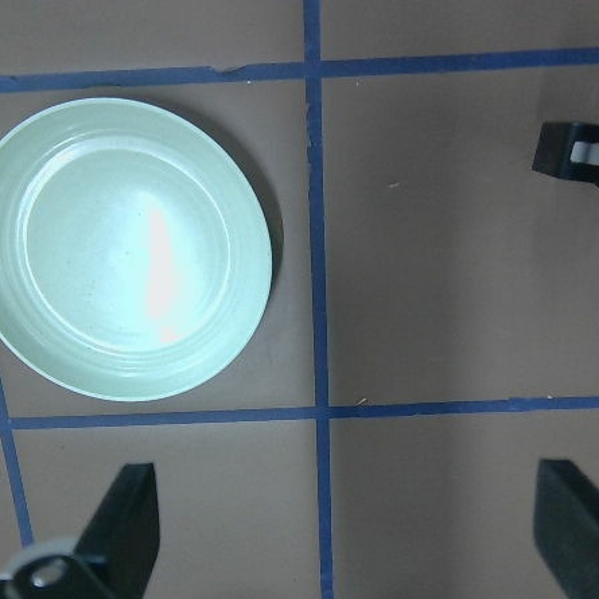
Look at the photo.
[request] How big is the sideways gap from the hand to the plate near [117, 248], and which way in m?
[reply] left 0.14 m
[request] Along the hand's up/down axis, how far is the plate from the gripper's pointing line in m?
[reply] up 0.03 m
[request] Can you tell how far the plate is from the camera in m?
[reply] roughly 0.42 m
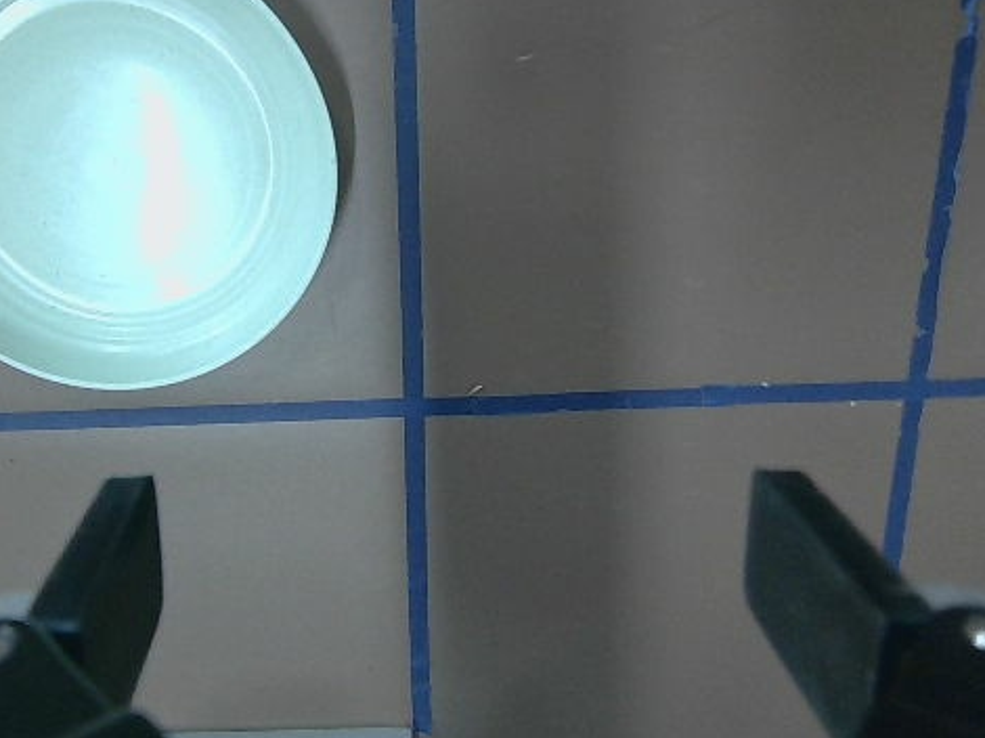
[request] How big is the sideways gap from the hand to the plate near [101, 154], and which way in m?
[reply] left 0.14 m
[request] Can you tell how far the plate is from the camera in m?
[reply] roughly 0.43 m
